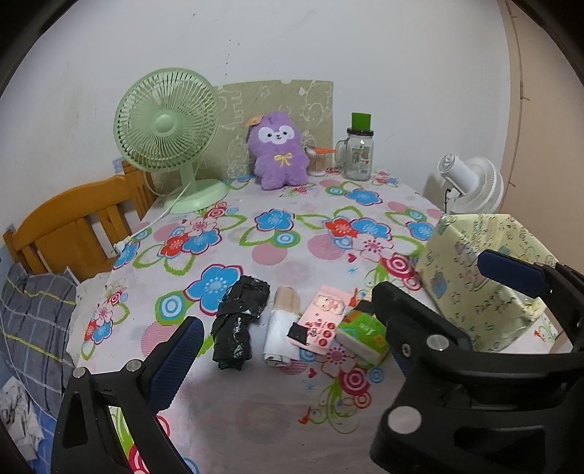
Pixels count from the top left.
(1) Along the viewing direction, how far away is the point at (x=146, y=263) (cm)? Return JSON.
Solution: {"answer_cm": 32.7}
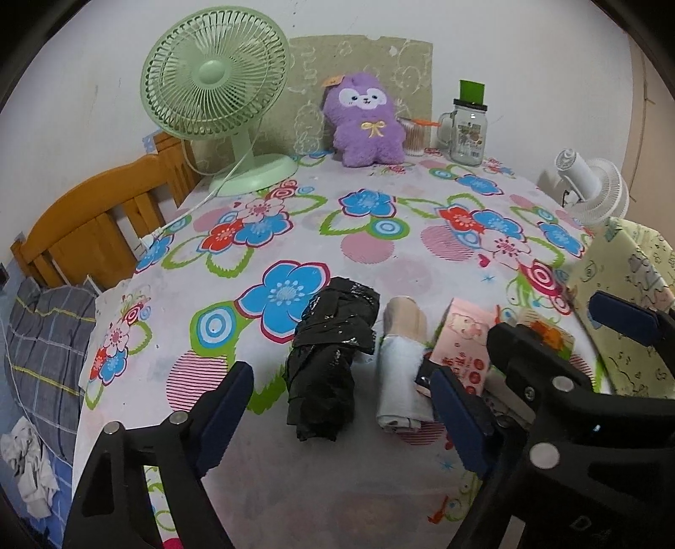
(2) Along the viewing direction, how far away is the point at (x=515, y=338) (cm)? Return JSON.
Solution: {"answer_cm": 8.0}
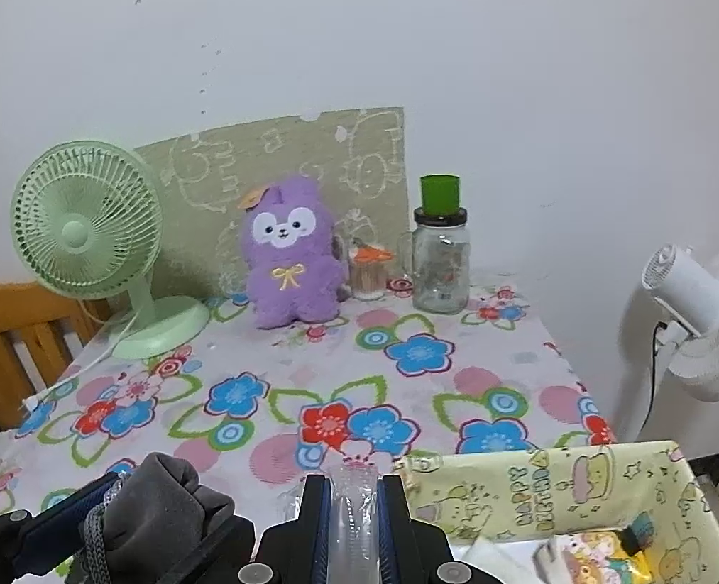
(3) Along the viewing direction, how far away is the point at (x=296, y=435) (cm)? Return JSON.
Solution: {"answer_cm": 40.7}
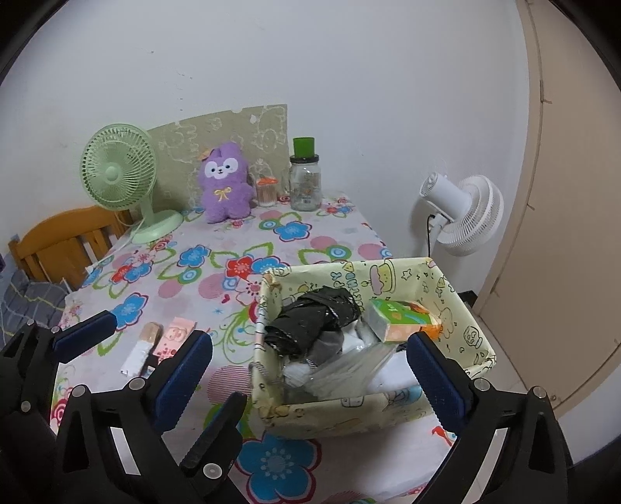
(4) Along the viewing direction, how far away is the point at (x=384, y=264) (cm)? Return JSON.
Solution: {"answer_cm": 25.6}
